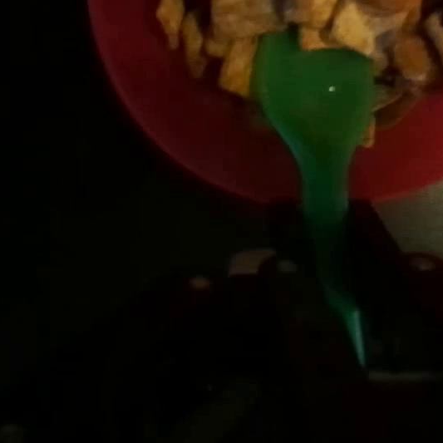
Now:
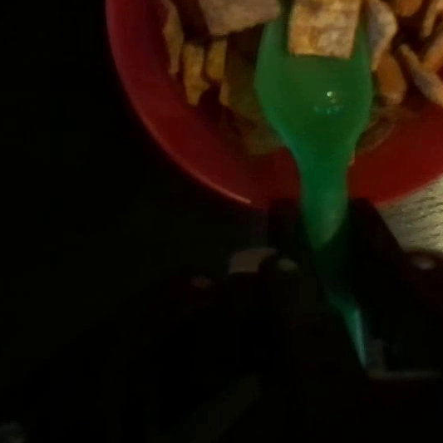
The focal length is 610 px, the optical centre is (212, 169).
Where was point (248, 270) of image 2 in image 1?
on the gripper
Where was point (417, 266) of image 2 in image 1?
on the gripper
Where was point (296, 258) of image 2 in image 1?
on the gripper
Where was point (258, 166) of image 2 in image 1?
moved
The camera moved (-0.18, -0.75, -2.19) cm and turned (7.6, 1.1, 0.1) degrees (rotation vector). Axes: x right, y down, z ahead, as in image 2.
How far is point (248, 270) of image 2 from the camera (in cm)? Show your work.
Match in image 1: it moves with the camera, so can't triangulate
Estimated depth ≈ 13.8 cm
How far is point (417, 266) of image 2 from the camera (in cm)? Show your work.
Match in image 1: it moves with the camera, so can't triangulate
Estimated depth ≈ 12.7 cm
